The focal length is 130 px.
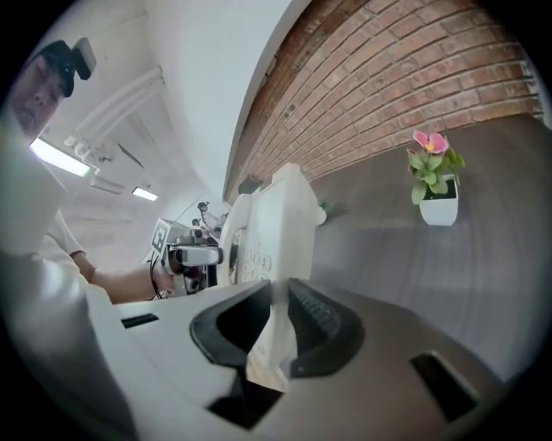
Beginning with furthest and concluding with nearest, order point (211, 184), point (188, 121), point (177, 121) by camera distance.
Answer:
point (211, 184) → point (177, 121) → point (188, 121)

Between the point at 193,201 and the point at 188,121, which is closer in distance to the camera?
the point at 188,121

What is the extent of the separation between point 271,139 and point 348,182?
69.0 centimetres

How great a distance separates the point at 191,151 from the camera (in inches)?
81.87

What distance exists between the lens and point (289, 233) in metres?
0.12

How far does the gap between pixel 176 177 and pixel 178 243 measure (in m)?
4.76

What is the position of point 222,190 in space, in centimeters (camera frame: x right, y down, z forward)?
(-134.0, -60.4, 281.4)

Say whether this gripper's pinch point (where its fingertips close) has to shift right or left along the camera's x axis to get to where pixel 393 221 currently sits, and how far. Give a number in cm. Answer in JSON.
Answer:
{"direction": "right", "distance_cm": 25.8}

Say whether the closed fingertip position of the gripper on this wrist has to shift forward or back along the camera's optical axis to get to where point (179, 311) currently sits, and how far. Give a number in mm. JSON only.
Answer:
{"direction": "back", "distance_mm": 64}

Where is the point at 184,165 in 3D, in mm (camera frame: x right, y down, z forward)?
(-2992, -1595, 3354)

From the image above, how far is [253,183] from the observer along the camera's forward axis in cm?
151.7

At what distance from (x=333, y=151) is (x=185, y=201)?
473.5 centimetres

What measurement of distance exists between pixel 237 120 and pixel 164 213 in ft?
14.97

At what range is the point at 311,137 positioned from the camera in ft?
2.23

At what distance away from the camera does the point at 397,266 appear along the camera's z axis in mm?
172

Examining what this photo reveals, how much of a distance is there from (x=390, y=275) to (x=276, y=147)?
101.8 centimetres

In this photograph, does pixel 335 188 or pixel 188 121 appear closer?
pixel 335 188

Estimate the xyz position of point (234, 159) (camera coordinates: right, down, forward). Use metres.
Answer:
(-0.587, -0.729, 1.525)

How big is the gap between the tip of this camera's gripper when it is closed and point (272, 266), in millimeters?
11

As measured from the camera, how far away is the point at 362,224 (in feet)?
0.99

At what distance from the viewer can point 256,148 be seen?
1.10m

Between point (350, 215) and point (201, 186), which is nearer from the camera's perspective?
point (350, 215)

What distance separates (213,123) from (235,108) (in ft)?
1.46

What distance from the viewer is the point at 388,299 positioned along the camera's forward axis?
0.481ft

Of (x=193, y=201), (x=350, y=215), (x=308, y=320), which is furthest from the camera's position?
(x=193, y=201)

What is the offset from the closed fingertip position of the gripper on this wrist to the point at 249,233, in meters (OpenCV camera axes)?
(-0.031, -0.032, 0.052)

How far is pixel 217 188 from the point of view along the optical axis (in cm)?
297.2
